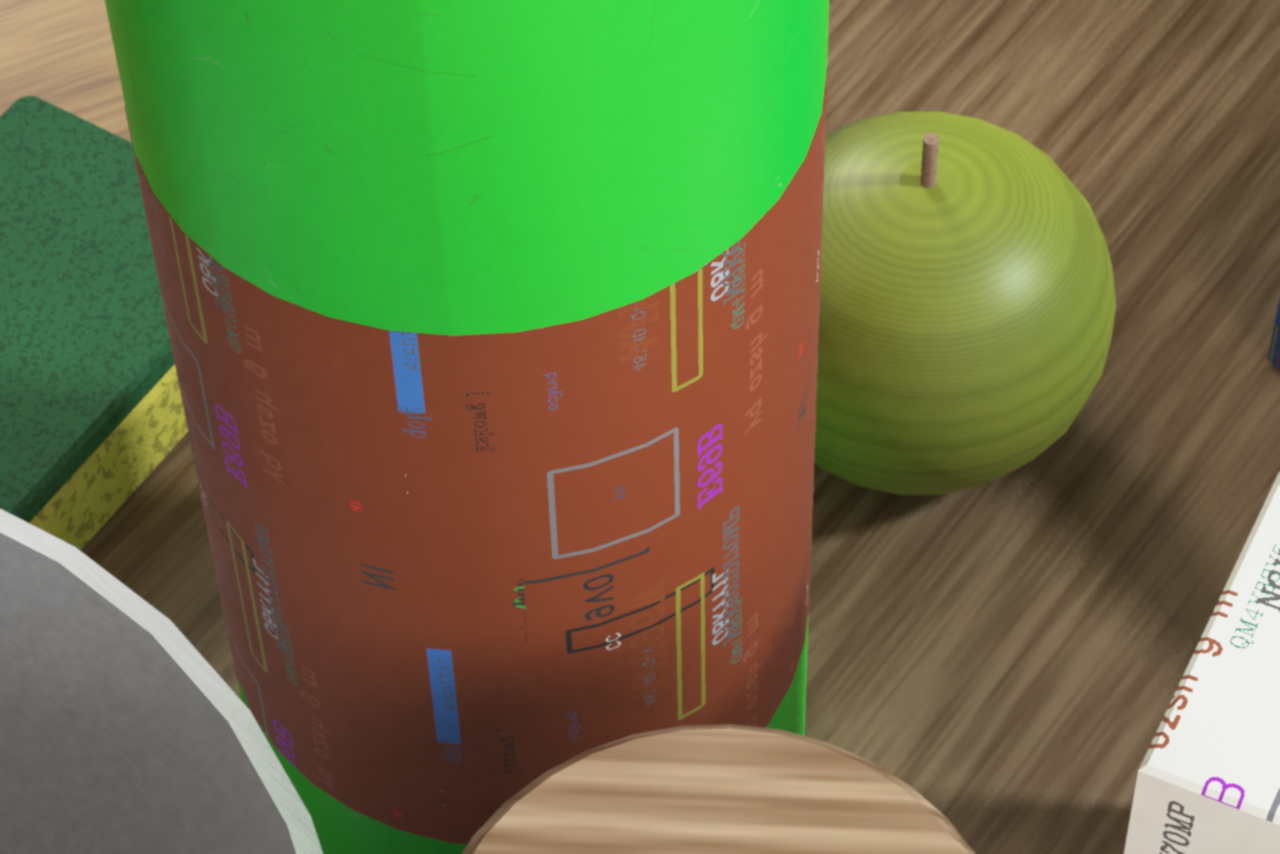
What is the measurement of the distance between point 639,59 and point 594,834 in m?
0.105

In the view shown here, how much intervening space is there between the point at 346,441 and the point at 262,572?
0.151ft

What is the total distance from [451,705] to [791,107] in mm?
105

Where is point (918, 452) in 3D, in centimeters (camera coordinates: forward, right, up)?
(55.6, 4.4, -0.4)

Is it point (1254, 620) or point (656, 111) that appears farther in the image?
point (1254, 620)

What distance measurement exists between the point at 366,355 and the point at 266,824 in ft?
0.198

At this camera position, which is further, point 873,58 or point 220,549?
point 873,58

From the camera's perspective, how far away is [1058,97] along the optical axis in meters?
0.645

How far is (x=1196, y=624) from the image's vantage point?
57.1 centimetres

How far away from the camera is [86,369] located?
0.576 meters

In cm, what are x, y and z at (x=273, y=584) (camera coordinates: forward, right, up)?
(47.0, -4.9, -2.1)

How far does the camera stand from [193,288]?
429 mm

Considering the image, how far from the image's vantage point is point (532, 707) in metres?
0.473

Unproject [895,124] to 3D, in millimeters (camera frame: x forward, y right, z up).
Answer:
(566, 41, 49)

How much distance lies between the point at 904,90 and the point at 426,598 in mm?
225

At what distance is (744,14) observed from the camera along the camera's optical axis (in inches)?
15.33

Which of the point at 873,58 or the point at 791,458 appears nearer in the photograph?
the point at 791,458

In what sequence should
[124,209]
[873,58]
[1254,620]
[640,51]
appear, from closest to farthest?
1. [640,51]
2. [1254,620]
3. [124,209]
4. [873,58]

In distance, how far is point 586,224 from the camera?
399mm

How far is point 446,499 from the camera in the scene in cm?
43.6

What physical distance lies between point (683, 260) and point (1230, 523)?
19.8cm

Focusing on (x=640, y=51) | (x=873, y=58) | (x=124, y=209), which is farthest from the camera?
(x=873, y=58)

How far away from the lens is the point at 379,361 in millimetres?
416
